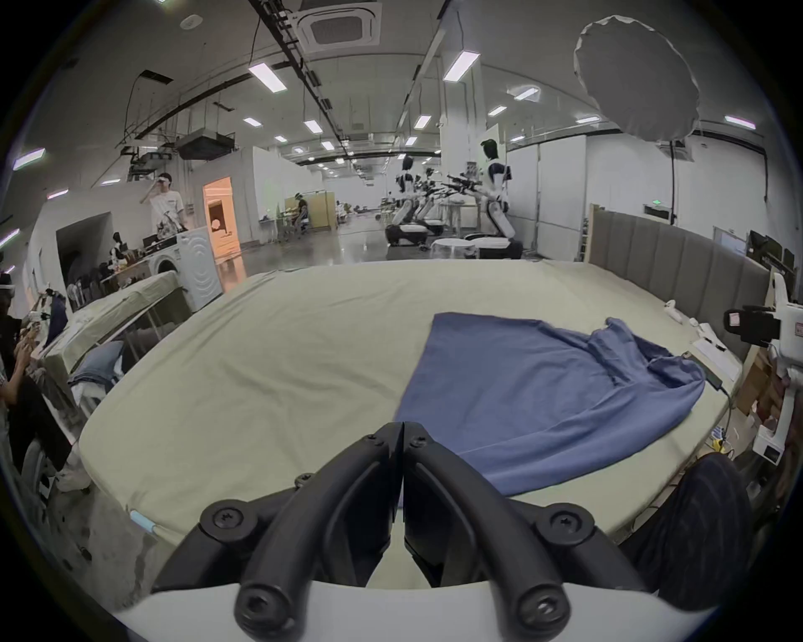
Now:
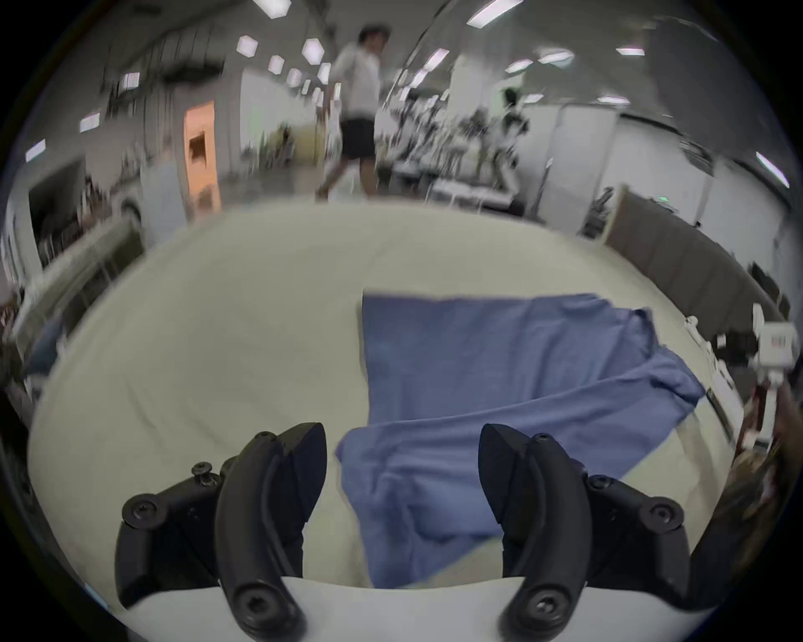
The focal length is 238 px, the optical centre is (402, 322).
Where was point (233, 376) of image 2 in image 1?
[311, 364]
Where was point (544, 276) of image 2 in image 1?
[518, 297]
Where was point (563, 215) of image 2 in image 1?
[557, 245]
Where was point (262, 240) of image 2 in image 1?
[308, 294]
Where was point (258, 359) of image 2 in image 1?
[326, 356]
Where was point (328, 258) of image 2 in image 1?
[360, 303]
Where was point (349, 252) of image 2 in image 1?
[374, 299]
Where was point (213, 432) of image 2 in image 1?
[300, 390]
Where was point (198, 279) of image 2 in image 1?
[266, 319]
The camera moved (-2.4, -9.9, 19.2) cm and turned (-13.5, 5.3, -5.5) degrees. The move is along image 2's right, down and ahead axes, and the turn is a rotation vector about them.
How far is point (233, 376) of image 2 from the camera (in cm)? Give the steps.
In image 1: (311, 364)
Lens distortion: too large to triangulate
Depth by eye ≈ 22.1 cm
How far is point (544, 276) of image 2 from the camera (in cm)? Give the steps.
In image 1: (518, 297)
Lens distortion: too large to triangulate
Depth by eye ≈ 50.3 cm
